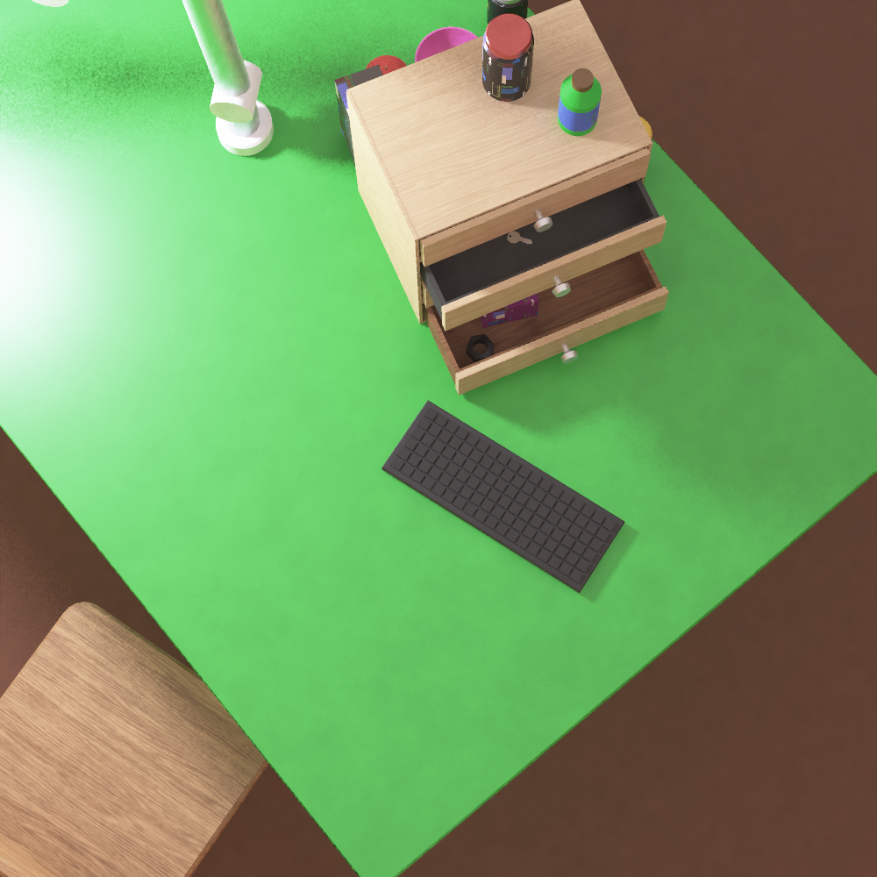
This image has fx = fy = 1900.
[request] what is distance of the bottle at pixel (579,103) to the camera
[reply] 2.62m.
[request] what is distance of the nut at pixel (479,340) to the camera
[reply] 2.97m.
[request] How much distance separates the camera from the key at pixel (517,238)?
[reply] 2.84m.
